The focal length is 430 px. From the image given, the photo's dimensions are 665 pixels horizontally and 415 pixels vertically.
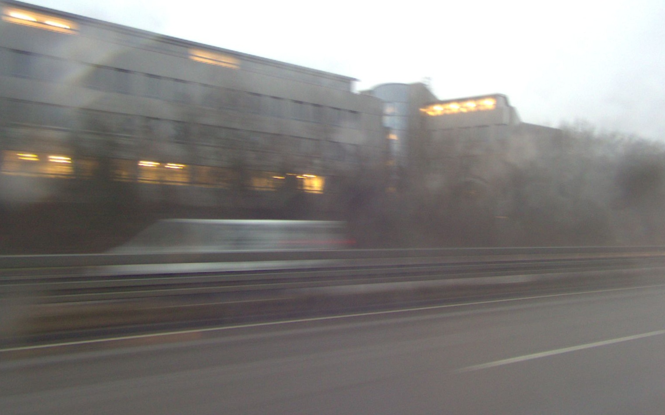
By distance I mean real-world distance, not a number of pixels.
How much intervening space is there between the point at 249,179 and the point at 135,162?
6.58 m

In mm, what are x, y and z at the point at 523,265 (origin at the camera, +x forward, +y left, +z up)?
(11679, -5363, -1552)

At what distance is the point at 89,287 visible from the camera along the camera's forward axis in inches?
287

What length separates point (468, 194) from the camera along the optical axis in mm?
38596

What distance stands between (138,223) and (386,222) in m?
17.6

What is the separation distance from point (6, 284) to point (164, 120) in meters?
39.4

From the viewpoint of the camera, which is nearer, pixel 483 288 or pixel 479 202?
pixel 483 288

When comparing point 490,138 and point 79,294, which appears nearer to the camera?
point 79,294

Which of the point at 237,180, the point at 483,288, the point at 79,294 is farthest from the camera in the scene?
the point at 237,180

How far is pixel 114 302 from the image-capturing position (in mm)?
8127

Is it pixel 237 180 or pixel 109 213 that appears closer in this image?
pixel 109 213

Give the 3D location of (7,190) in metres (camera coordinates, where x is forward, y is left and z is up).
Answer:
(23.70, 16.99, 0.83)

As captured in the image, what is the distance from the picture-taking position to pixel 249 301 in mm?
8993

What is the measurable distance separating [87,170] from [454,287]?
21.7 meters

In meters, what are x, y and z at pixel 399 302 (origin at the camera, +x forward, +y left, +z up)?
(9.17, -1.47, -1.99)

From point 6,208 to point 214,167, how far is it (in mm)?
10647

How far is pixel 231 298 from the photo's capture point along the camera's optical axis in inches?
356

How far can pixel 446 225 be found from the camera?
126 feet

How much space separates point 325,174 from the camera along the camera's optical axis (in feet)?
113

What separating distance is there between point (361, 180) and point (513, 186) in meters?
19.5

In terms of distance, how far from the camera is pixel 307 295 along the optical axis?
31.3 ft

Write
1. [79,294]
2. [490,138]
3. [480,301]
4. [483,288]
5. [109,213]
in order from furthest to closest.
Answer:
[490,138], [109,213], [483,288], [480,301], [79,294]

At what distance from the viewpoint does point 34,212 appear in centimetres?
2260
